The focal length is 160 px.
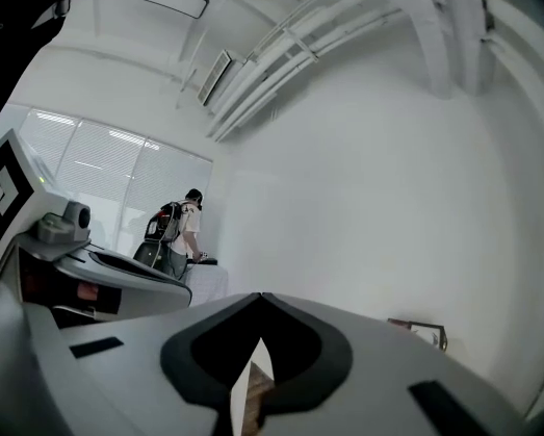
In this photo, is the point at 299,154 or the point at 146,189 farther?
the point at 146,189

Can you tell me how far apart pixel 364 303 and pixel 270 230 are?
90.0 centimetres

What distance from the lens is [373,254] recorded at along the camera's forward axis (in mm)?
733

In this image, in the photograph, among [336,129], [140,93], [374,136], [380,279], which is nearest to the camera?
[380,279]

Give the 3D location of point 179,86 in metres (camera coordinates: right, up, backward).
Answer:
(-1.516, 2.201, -1.918)

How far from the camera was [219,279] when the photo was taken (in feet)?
5.64

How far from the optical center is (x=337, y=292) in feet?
2.70

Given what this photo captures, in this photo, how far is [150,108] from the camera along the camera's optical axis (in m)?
1.69

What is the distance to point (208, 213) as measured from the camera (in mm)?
2212

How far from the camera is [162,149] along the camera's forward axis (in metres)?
1.86

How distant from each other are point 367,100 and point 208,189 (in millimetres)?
2187

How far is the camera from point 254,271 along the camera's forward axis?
4.652 ft

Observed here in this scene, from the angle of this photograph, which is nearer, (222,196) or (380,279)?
(380,279)

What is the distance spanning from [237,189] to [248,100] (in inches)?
43.97

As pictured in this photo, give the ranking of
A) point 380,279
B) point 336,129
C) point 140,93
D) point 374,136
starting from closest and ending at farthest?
point 380,279 → point 374,136 → point 336,129 → point 140,93

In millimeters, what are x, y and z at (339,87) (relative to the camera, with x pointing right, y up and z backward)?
(604, 1135, -1093)

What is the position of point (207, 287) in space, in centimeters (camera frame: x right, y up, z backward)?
(-73.0, -79.9, -162.2)

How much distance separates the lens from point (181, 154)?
6.663 ft

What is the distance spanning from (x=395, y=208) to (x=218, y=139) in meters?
2.52

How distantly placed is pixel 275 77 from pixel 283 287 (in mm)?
1923

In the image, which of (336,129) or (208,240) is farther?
(208,240)

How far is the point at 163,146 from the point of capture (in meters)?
1.87

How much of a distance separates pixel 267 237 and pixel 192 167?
65.56 inches
